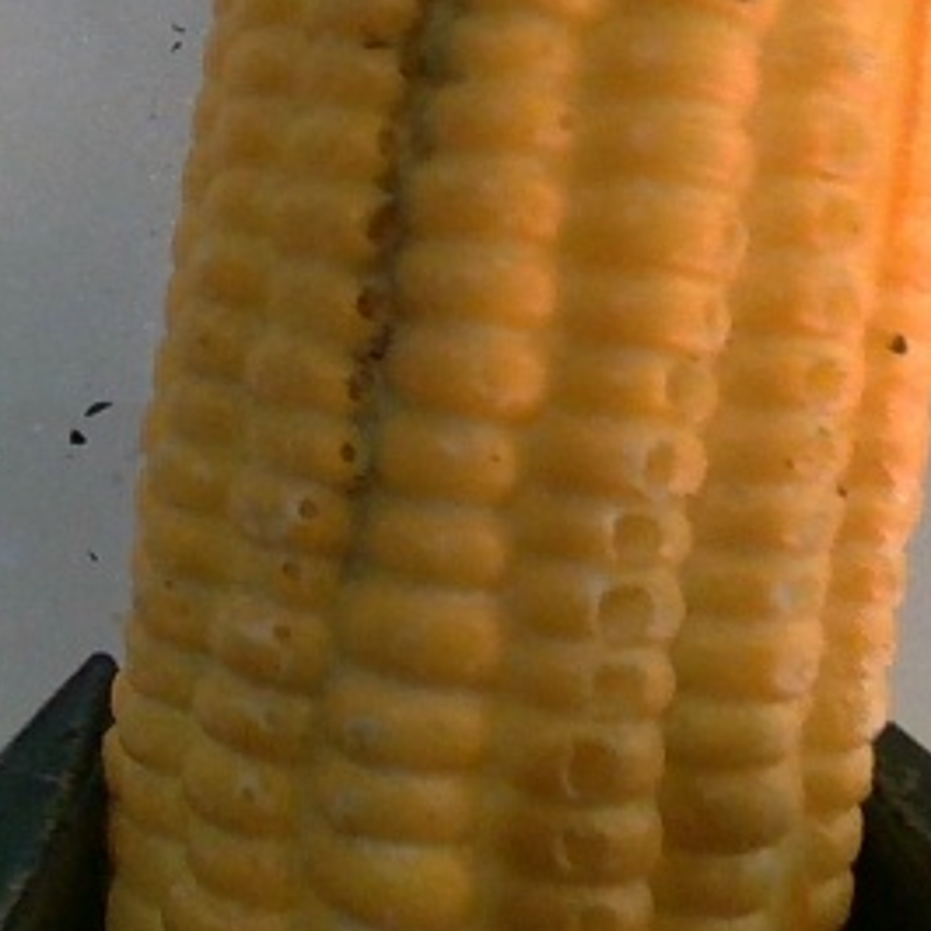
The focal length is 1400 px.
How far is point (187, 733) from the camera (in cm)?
7.3
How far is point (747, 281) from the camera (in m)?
0.07
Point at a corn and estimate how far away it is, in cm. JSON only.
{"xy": [572, 194], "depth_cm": 6.6}
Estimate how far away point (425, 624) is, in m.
0.07
